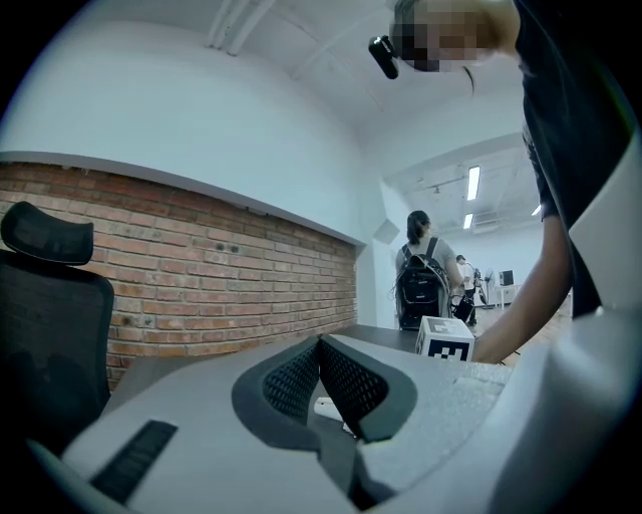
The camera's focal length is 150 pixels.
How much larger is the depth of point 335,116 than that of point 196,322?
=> 38.7 inches, approximately.
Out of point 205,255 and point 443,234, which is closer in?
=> Point 205,255, it seems.
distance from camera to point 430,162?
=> Roughly 45.2 inches.
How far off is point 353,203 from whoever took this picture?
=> I'd say 53.0 inches.
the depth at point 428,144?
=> It's roughly 43.6 inches from the lens.
